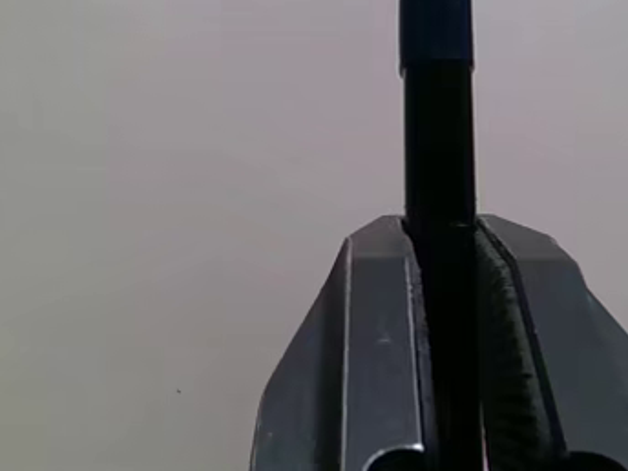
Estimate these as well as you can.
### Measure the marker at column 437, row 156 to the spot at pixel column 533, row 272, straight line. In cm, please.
About 2.2 centimetres.

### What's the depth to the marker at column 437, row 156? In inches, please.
About 3.6 inches.

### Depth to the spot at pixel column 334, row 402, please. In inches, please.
About 2.5 inches.

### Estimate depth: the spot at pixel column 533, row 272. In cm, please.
About 7.6 centimetres.

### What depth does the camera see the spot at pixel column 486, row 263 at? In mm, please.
About 84 millimetres.

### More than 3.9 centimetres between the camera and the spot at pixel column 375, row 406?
Yes.

